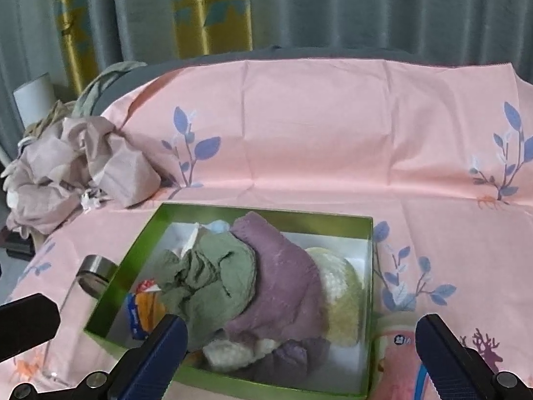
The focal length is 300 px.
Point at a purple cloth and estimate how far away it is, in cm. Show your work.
Location: (285, 309)
Opposite edges: (274, 340), (280, 233)
Apparent size = sqrt((280 - 274)^2 + (340 - 233)^2) = 107 px
Physical size: about 9.1 cm
Distance from the camera = focal length * physical size / apparent size = 300 * 9.1 / 107 = 25.5 cm
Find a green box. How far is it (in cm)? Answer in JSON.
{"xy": [352, 230], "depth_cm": 34.7}
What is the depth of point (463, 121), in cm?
44.2
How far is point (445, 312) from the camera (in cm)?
31.4
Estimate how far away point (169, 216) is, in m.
0.38
